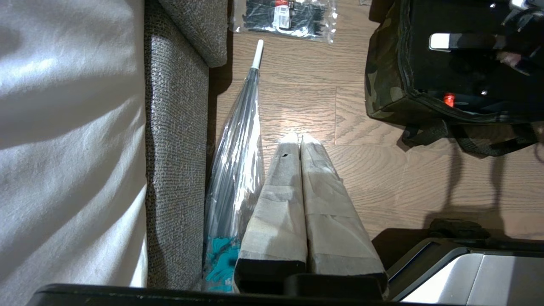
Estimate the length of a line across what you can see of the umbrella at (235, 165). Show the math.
True span ~ 10.8 cm
Edge pixels: (213, 161), (263, 171)
Apparent span = sqrt((263 - 213)**2 + (171 - 161)**2) = 51 px
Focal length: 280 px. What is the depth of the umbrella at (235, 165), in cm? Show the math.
Depth = focal length * true span / apparent span = 280 * 10.8 / 51 = 59.3 cm
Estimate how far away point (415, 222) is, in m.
0.61
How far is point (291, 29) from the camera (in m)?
0.59
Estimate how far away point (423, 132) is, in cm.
53.6
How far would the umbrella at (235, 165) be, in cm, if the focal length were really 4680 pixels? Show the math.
Depth = focal length * true span / apparent span = 4680 * 10.8 / 51 = 991.1 cm
